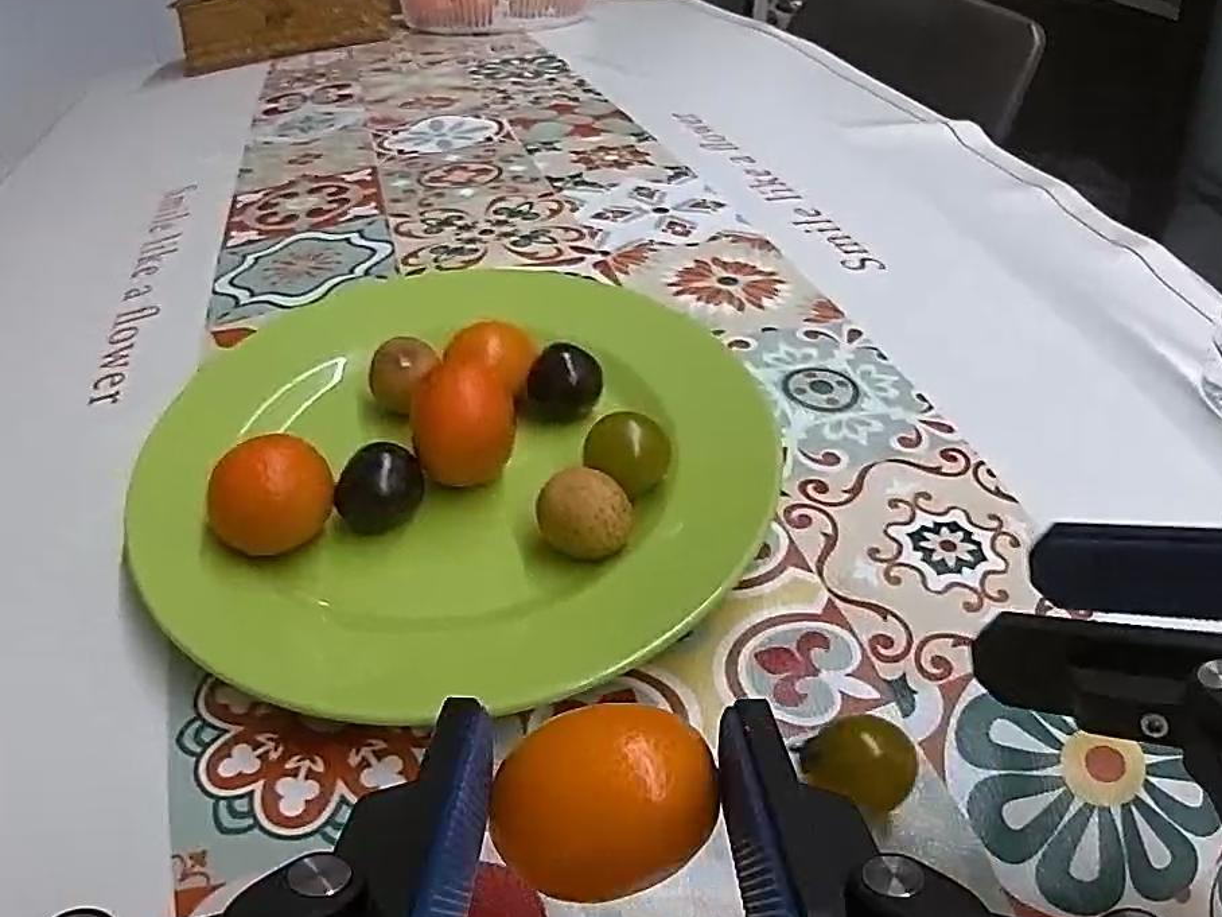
Give me the width of the round orange citrus fruit at (460, 407), please.
(a) 31 mm
(b) 20 mm
(a)
What is the direct line distance between the round orange citrus fruit at (460, 407) and the green plate at (347, 626)?
(a) 274 mm
(b) 73 mm
(c) 141 mm
(b)
